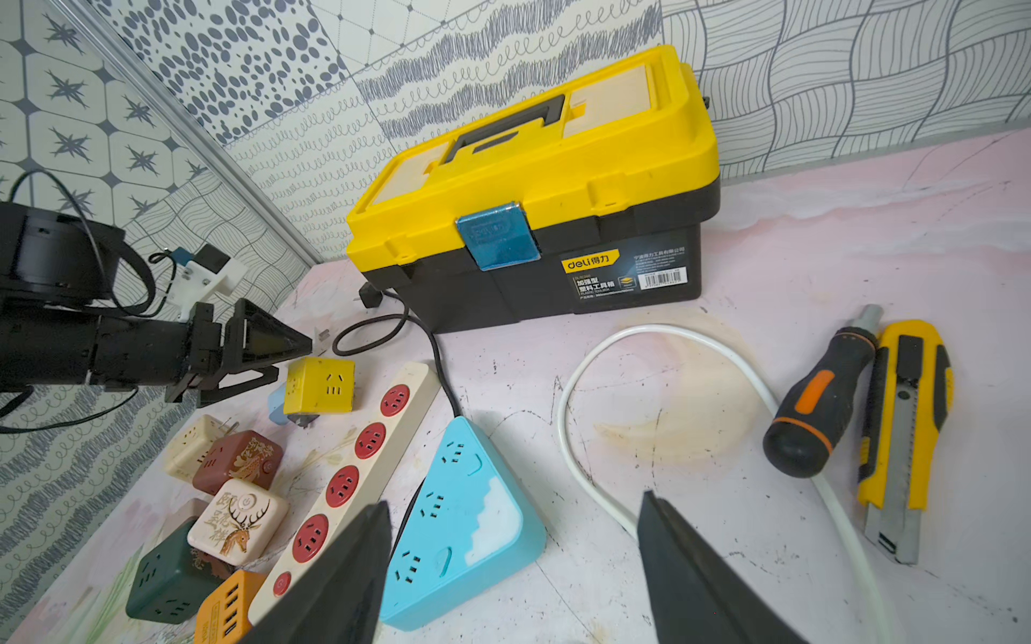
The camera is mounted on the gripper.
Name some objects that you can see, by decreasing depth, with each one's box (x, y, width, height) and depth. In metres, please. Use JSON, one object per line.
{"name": "dark red box", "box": [192, 430, 91, 65], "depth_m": 0.421}
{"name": "yellow cube socket", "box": [284, 357, 71, 58], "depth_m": 0.416}
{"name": "white power strip", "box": [248, 363, 192, 262], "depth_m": 0.354}
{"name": "white deer print box", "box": [187, 478, 102, 88], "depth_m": 0.343}
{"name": "dark green box", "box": [126, 518, 108, 106], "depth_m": 0.333}
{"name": "yellow cube socket", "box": [194, 570, 72, 74], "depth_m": 0.312}
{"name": "yellow black toolbox", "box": [347, 46, 373, 286], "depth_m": 0.281}
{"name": "blue triangular power strip", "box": [380, 417, 166, 214], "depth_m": 0.264}
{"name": "yellow utility knife", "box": [858, 320, 95, 245], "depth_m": 0.230}
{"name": "black orange screwdriver", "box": [763, 304, 120, 174], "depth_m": 0.222}

